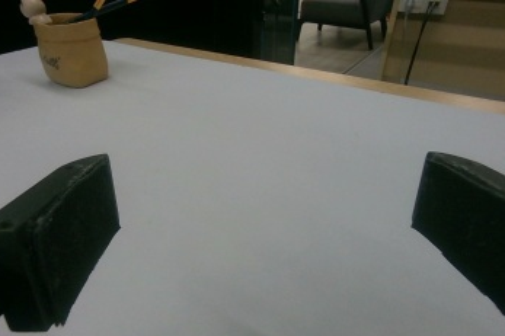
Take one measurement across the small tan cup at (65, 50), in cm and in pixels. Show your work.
Physical span ~ 7.8 cm
Edge pixels: (40, 56), (101, 43)
Span in pixels = sqrt((101 - 40)**2 + (56 - 43)**2) = 62 px
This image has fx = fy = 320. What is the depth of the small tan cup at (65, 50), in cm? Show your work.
Distance from the camera = focal length * physical span / span in pixels = 320 * 7.8 / 62 = 40.3 cm
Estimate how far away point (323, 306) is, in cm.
15.6
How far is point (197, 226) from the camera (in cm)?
20.5
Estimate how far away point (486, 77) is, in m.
1.26
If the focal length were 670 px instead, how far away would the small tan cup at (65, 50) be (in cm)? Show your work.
Distance from the camera = focal length * physical span / span in pixels = 670 * 7.8 / 62 = 84.3 cm
